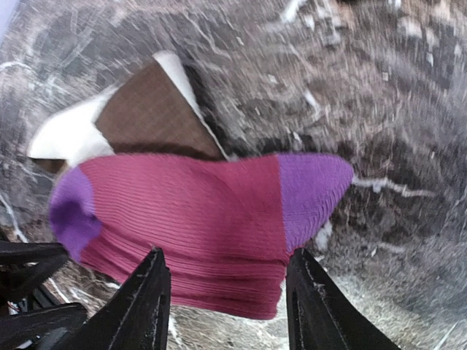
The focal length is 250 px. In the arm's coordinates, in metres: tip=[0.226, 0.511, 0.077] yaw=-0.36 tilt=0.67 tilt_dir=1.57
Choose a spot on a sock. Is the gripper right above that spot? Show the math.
Sock: pixel (228, 222)
Going straight down, the gripper lands at: (249, 241)
Gap right in the image ≈ -0.009 m
Gap up in the image ≈ 0.008 m
Image right, in the arm's axes = (cos(yaw), sin(yaw)) = (cos(-0.36), sin(-0.36)) = (0.936, -0.352)
Image up, in the arm's axes = (-sin(yaw), cos(yaw)) = (0.352, 0.936)
Move = gap right · image right + gap up · image up = -0.009 · (0.936, -0.352) + 0.008 · (0.352, 0.936) = (-0.006, 0.011) m
Goal = tip + move = (0.226, 0.511) + (-0.006, 0.011) = (0.220, 0.522) m
Length of the move = √((-0.006)² + 0.011²) = 0.013 m
Lined up (within 0.02 m)? 0.013 < 0.02, so yes
